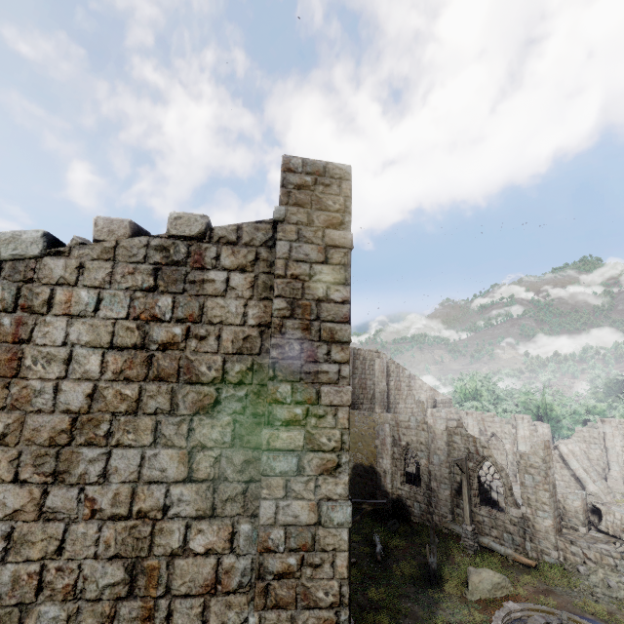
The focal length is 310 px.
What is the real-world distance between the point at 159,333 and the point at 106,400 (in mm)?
1204

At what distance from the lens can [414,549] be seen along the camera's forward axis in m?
17.5

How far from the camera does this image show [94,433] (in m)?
4.57

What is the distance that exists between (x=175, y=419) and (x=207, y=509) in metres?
1.38

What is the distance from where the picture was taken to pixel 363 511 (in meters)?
10.7

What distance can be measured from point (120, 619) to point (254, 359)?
12.5ft

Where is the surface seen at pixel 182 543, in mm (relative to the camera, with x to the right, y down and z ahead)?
(-1836, 3291, 4434)

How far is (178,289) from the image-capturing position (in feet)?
16.9

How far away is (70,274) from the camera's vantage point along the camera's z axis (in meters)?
4.98

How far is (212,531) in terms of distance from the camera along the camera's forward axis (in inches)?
178

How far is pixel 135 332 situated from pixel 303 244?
10.1 feet

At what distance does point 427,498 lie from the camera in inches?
835

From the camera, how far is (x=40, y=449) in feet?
14.5

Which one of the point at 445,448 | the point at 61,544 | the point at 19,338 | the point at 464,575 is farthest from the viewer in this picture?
the point at 445,448

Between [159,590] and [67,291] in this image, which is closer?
[159,590]

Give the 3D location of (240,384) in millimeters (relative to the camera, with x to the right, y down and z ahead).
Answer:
(-1148, 1163, 4996)

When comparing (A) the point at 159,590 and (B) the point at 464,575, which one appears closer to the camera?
(A) the point at 159,590

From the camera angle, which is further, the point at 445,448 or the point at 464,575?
the point at 445,448

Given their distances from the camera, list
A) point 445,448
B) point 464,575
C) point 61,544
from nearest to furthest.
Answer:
point 61,544 → point 464,575 → point 445,448

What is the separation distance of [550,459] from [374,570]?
36.3 feet

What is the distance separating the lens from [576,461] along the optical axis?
26.1 m

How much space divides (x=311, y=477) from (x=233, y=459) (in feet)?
3.99

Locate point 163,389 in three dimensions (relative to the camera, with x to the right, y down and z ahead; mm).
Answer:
(-2297, 1198, 4820)
